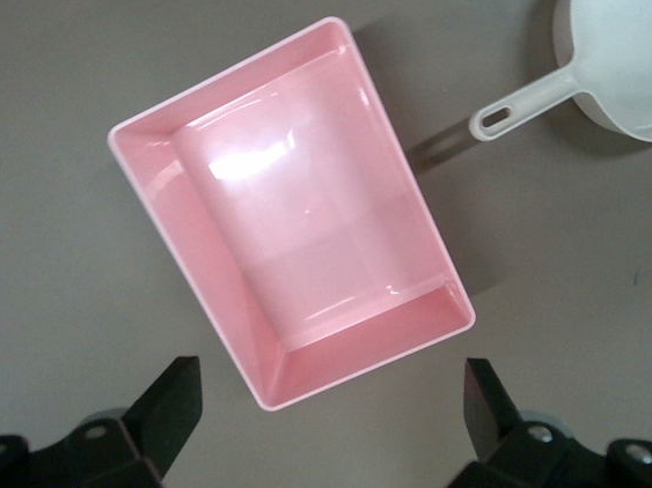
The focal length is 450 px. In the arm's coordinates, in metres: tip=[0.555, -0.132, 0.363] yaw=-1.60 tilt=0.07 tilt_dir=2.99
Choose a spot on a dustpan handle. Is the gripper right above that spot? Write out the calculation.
Dustpan handle: at (556, 88)
Where the gripper would land: (354, 219)
Offset right in the picture ≈ 0.197 m
Offset up in the picture ≈ 0.136 m
Picture right, in the arm's axes = (cos(yaw), sin(yaw)) = (cos(-1.60), sin(-1.60)) = (-0.029, -1.000)
Picture up, in the arm's axes = (-sin(yaw), cos(yaw)) = (1.000, -0.029)
Move = offset right × picture right + offset up × picture up = 0.197 × (-0.029, -1.000) + 0.136 × (1.000, -0.029) = (0.130, -0.201) m
New position = tip + move = (0.555, -0.132) + (0.130, -0.201) = (0.685, -0.333) m
Distance to move = √(0.130² + (-0.201)²) = 0.239 m
Lined up (within 0.02 m)? 0.239 ≥ 0.02, so no
